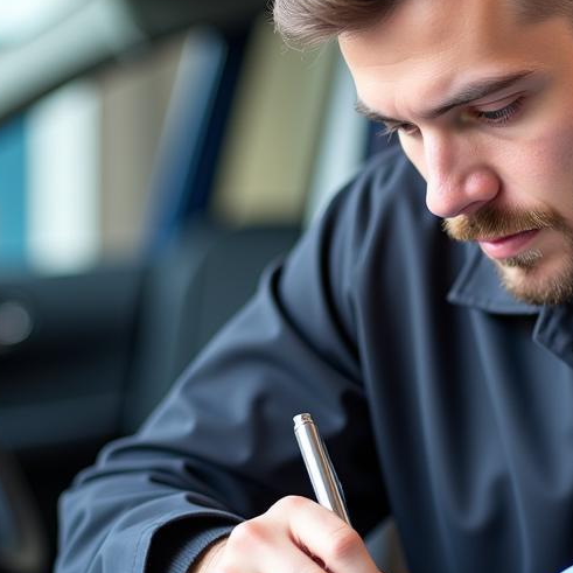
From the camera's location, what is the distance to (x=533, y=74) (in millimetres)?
1106

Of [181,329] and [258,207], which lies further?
[258,207]

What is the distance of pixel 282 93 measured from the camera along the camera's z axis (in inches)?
194

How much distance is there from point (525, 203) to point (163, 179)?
200cm

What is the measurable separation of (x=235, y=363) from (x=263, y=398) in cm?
6

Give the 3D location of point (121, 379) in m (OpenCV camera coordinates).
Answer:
(-0.28, 0.16, 2.58)

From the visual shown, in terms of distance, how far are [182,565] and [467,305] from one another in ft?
1.27

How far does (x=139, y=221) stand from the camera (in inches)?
271

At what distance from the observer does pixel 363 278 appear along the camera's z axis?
1393 millimetres

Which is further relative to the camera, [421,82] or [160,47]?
[160,47]

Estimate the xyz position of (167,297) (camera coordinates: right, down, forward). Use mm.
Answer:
(-195, 18, 2522)

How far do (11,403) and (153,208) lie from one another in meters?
0.71

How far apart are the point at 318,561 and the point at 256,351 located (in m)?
0.46

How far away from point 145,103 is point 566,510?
5631 millimetres

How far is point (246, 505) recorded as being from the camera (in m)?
1.34

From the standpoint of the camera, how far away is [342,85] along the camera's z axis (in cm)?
182

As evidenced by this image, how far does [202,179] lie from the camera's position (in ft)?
9.96

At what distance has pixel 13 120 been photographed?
2.58 meters

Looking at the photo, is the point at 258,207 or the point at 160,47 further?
the point at 258,207

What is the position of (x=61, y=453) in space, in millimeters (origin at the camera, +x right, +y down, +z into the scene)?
(-361, 268, 2467)

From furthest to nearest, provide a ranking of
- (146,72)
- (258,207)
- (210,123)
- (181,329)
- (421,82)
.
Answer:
(146,72) → (258,207) → (210,123) → (181,329) → (421,82)

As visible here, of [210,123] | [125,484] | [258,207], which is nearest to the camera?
[125,484]

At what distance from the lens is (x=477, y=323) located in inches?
52.7
